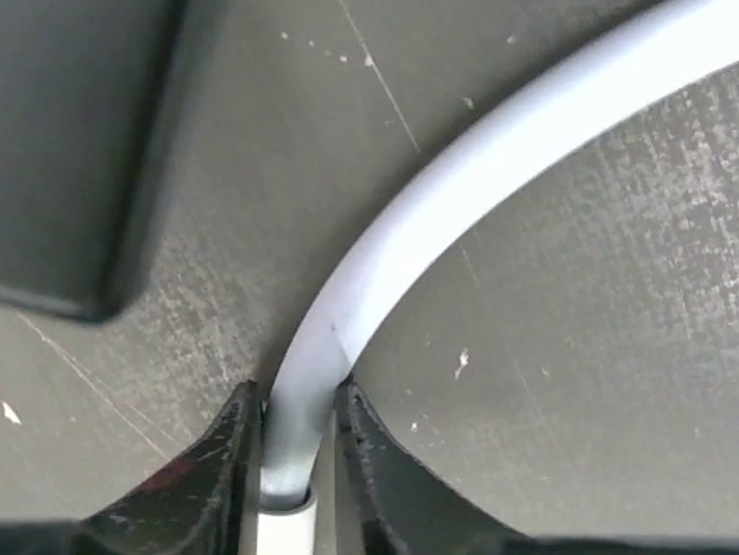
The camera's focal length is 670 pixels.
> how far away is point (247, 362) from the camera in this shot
approx. 0.151 m
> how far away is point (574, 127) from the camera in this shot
approx. 0.124 m
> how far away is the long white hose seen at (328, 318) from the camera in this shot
approx. 0.138 m
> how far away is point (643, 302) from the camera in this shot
approx. 0.139 m
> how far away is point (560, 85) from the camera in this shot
approx. 0.124 m
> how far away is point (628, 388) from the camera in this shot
approx. 0.145 m
